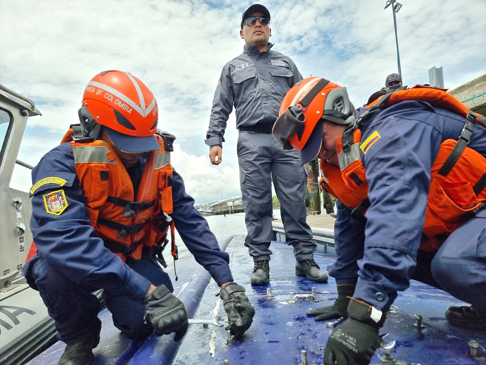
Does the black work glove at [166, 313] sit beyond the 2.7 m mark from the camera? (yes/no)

no

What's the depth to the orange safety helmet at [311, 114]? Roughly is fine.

From the lens, the orange safety helmet at [311, 114] is about 1.4 m away.

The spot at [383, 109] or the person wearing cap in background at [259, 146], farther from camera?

In this photo, of the spot at [383, 109] and the person wearing cap in background at [259, 146], the more distant one is the person wearing cap in background at [259, 146].

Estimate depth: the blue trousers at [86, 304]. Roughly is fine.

Seen from the camera, the blue trousers at [86, 304] lies at a depth of 1.4 m.

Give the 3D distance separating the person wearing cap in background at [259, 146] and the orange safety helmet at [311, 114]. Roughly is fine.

The distance separating the person wearing cap in background at [259, 146] and the orange safety helmet at [311, 114] is roughly 0.8 m.

